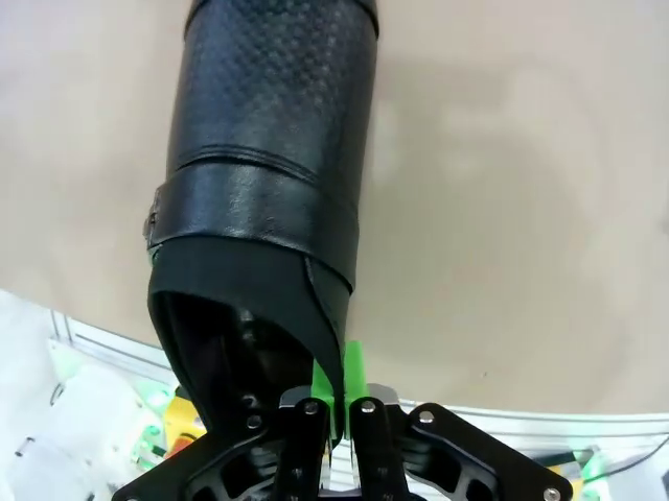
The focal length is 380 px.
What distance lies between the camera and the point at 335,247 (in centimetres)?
10.8

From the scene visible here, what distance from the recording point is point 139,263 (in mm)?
219

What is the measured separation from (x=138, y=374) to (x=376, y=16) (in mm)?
501

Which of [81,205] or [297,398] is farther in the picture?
[81,205]

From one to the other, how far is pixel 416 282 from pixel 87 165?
0.210m

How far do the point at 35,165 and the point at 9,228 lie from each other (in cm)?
7.2

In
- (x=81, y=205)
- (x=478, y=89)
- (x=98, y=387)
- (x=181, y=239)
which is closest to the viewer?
(x=181, y=239)

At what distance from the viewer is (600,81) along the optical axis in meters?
0.142

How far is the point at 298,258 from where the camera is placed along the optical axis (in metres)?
0.100

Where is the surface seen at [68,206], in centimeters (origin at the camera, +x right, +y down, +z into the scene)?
(-17.9, -3.4, 21.1)

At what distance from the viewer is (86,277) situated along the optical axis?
23.1 cm

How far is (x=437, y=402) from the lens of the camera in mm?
229

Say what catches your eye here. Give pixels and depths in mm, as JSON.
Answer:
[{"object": "black shoe", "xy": [267, 188], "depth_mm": 98}]

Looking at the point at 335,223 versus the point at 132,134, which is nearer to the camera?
the point at 335,223

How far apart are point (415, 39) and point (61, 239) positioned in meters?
0.258

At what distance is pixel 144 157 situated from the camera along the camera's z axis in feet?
0.626

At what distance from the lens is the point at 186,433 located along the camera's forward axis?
39.8 centimetres

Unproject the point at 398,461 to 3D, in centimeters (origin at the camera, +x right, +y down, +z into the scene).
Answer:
(1.5, 4.9, 8.0)
